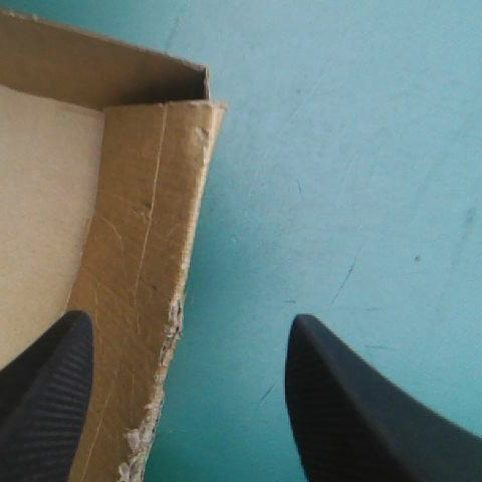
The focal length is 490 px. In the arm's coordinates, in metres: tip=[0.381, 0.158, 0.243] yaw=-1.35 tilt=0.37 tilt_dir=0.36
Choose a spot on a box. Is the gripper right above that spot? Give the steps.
Box: at (38, 151)
Spot straight below the gripper: (199, 275)
Gap right in the image ~ -0.090 m
Gap up in the image ~ 0.068 m
Image right, in the arm's axes = (cos(yaw), sin(yaw)) = (cos(-1.35), sin(-1.35)) = (0.219, -0.976)
Image up, in the arm's axes = (-sin(yaw), cos(yaw)) = (0.976, 0.219)
Move = gap right * image right + gap up * image up = -0.090 * (0.219, -0.976) + 0.068 * (0.976, 0.219) = (0.047, 0.103) m
New position = tip + move = (0.381, 0.158) + (0.047, 0.103) = (0.428, 0.261) m
Length of the move = sqrt(0.047**2 + 0.103**2) = 0.113 m
Lined up (within 0.02 m)? 0.113 >= 0.02, so no
